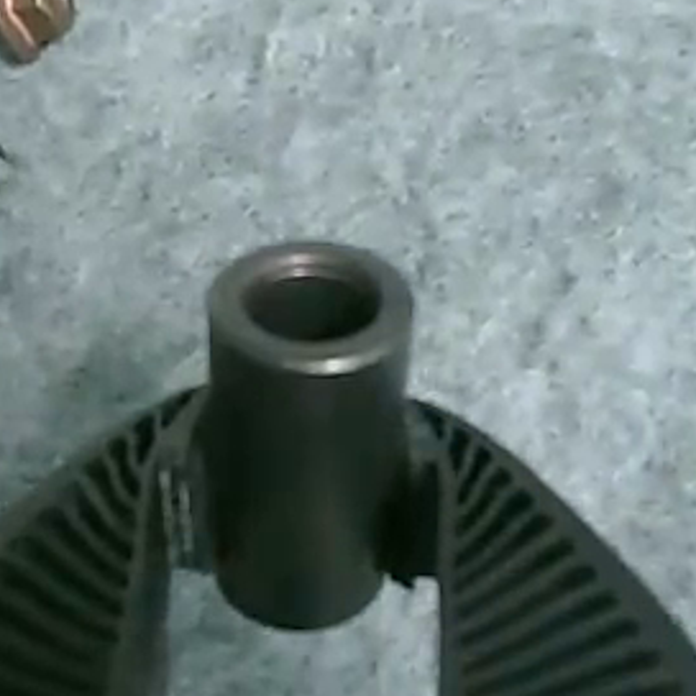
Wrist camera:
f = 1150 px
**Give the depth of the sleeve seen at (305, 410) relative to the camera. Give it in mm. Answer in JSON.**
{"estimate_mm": 104}

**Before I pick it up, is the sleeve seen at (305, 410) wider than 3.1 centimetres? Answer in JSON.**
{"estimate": false}

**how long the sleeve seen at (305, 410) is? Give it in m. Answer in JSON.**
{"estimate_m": 0.040}

